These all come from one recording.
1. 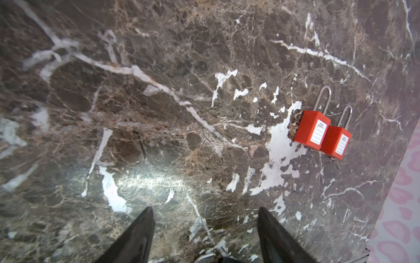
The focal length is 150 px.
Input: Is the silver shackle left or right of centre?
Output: Right.
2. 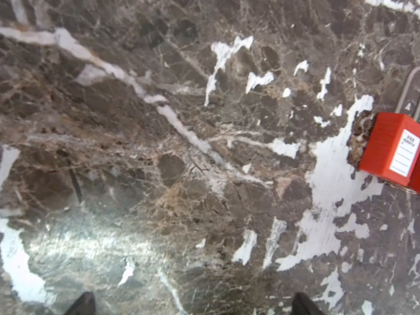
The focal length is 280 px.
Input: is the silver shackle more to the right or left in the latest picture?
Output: Right.
